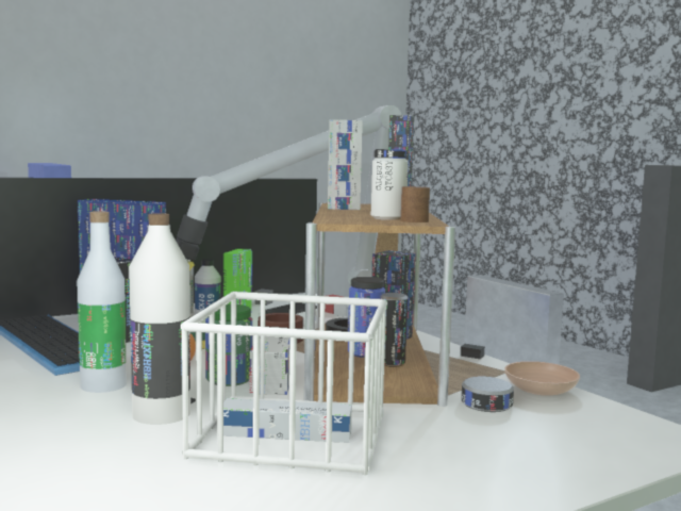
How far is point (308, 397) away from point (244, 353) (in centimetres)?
15.0

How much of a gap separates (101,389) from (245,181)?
0.593 m

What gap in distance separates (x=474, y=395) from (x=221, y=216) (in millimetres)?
996

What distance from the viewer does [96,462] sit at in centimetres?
91.6

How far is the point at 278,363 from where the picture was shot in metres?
1.182

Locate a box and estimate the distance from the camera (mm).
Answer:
(273, 365), 1183 mm

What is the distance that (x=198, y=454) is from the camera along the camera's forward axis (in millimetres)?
927

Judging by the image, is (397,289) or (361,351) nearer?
(361,351)

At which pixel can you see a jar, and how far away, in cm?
[388, 183], 120.3 cm

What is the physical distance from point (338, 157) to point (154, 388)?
60.8 centimetres

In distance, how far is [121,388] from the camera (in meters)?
1.205

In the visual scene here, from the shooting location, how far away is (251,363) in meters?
1.182

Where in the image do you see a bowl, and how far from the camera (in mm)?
(542,375), 1290 mm

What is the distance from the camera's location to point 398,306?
1.302 metres

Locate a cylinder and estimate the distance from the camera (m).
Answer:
(415, 203), 1.174 m

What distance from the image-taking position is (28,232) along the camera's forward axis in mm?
1655

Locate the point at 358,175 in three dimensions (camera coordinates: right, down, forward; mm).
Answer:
(36, -163, 1420)

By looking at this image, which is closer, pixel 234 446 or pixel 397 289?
pixel 234 446

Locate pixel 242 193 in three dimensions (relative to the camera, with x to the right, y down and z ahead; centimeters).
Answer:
(-27.0, -17.1, 192.7)

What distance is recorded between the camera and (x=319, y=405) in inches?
40.58

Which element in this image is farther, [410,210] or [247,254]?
[247,254]
